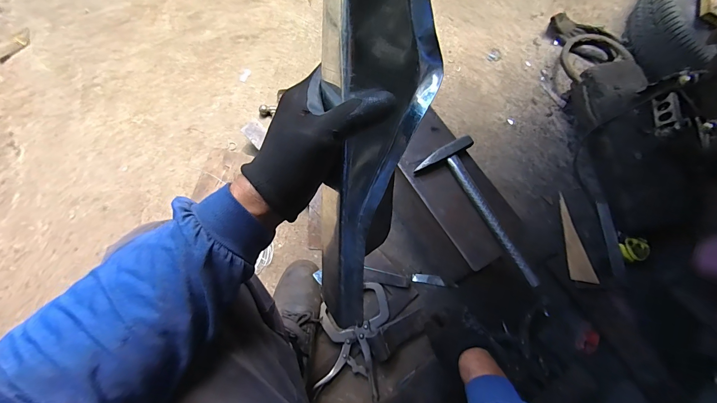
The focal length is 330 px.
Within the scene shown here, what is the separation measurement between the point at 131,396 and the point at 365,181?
0.858 ft

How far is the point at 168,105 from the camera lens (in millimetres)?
965

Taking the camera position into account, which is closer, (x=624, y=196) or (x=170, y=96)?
(x=624, y=196)

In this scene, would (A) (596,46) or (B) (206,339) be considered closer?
(B) (206,339)

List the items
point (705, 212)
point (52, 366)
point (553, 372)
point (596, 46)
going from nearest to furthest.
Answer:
point (52, 366) < point (553, 372) < point (705, 212) < point (596, 46)

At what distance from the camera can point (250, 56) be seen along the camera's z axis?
3.395 feet

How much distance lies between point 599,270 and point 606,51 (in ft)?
2.036

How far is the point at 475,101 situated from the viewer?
36.09 inches

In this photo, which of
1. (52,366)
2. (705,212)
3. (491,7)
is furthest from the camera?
(491,7)

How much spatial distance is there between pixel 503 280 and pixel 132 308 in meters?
0.732

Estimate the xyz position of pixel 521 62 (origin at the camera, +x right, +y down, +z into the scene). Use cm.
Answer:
(48.0, -41.0, 96.0)

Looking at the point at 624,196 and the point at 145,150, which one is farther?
the point at 145,150

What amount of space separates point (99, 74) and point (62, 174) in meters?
0.330

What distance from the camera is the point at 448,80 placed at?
3.060 feet

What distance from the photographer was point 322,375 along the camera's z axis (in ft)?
2.418

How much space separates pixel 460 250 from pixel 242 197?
0.412m

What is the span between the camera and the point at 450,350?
0.506 metres

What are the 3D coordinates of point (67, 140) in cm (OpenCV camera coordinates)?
(-82.9, -17.5, 92.7)

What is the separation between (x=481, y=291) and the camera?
773 mm

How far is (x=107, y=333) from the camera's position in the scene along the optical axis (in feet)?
0.794

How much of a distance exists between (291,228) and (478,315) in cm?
49.7

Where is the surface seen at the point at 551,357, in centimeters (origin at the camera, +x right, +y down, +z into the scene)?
(42.9, 34.6, 72.4)

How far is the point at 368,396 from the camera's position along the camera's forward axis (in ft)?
2.380
